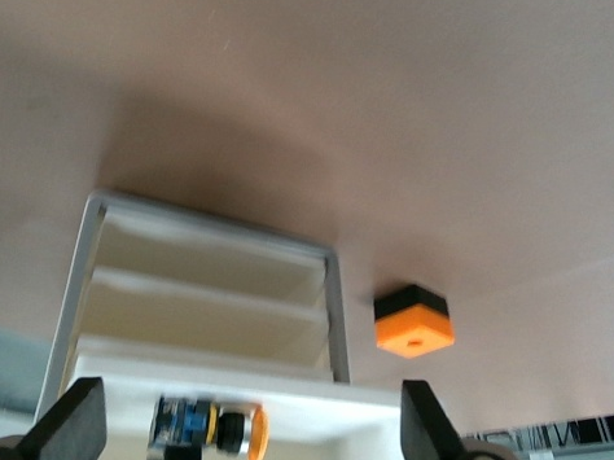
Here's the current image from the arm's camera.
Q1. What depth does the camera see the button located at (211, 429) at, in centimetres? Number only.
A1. 37.8

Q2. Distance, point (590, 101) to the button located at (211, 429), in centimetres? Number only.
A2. 39.6

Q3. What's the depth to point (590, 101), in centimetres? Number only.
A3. 41.3

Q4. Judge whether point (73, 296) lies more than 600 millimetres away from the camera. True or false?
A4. False

